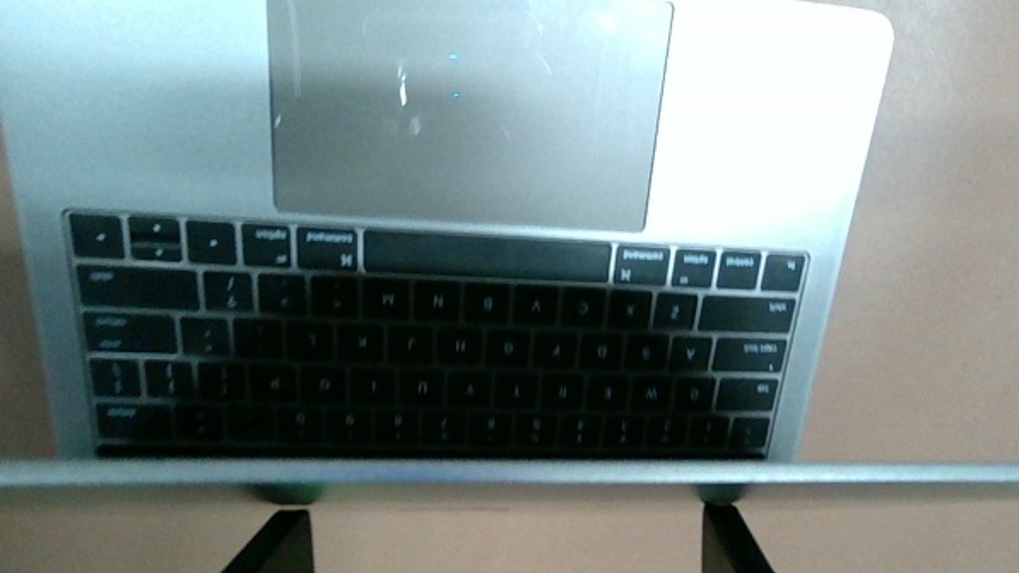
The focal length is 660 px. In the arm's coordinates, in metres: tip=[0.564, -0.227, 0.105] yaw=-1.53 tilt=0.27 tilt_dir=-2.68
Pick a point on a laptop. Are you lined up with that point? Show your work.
Laptop: at (354, 204)
Where the gripper would land: (496, 344)
Error right in the image ≈ -0.048 m
Error up in the image ≈ 0.058 m
Image right, in the arm's axes = (cos(yaw), sin(yaw)) = (cos(-1.53), sin(-1.53)) = (0.041, -0.999)
Image up, in the arm's axes = (-sin(yaw), cos(yaw)) = (0.999, 0.041)
Move = error right · image right + error up · image up = -0.048 · (0.041, -0.999) + 0.058 · (0.999, 0.041) = (0.056, 0.050) m
New position = tip + move = (0.564, -0.227) + (0.056, 0.050) = (0.620, -0.177) m
Distance to move = √(0.056² + 0.050²) = 0.075 m
Lined up (within 0.02 m)? 0.075 ≥ 0.02, so no
